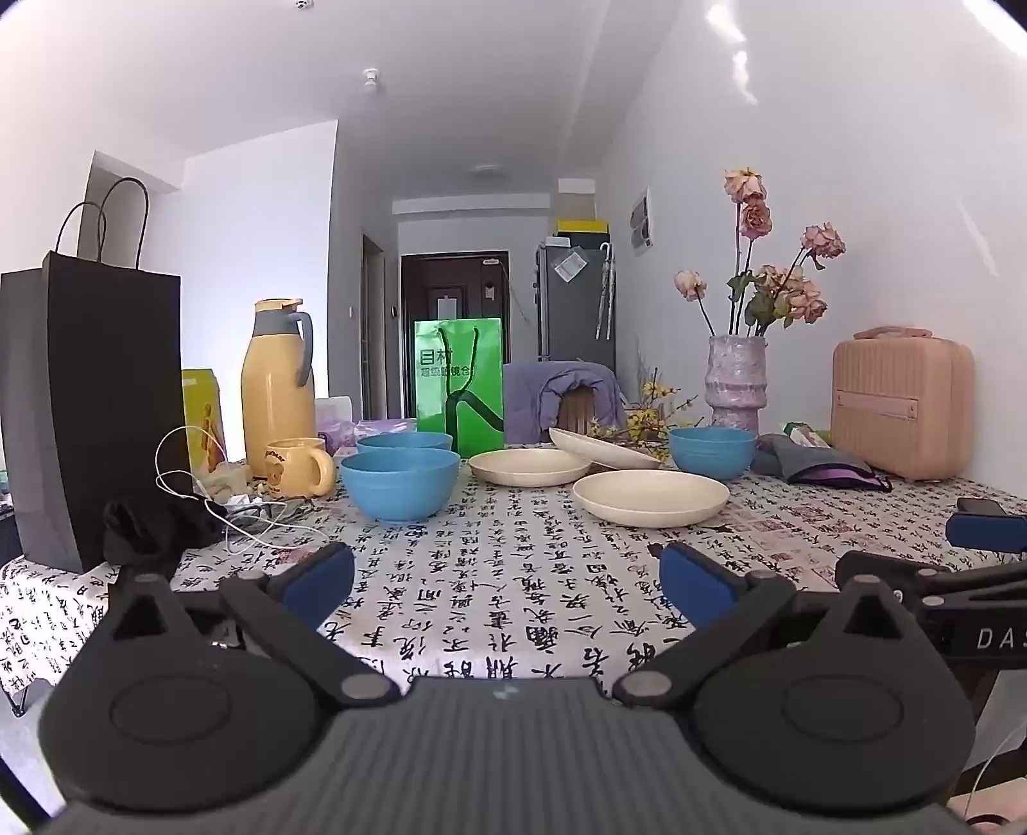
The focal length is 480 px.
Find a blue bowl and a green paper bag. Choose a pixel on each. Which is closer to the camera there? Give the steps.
Blue bowl: pixel (397, 485), depth ≈ 49.3 cm
Green paper bag: pixel (457, 354), depth ≈ 89.7 cm
Compare the depths: 49.3 < 89.7
Closer to the camera: blue bowl
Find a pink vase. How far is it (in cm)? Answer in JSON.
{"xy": [736, 372], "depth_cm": 86.5}
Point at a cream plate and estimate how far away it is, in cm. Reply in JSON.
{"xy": [693, 497], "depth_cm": 56.8}
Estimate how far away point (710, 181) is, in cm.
158.4
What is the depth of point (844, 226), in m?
0.86
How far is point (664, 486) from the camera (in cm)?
61.2
